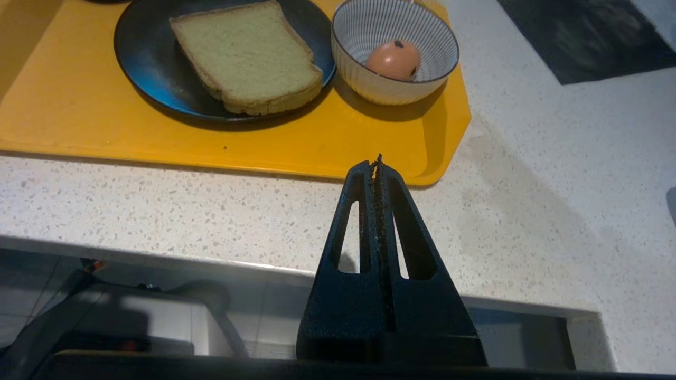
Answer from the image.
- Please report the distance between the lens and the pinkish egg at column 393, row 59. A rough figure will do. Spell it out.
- Thirty-one centimetres
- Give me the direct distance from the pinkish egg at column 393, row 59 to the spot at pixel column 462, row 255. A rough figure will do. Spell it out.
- Nineteen centimetres
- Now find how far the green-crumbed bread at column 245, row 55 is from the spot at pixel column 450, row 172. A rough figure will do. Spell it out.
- Twenty-one centimetres
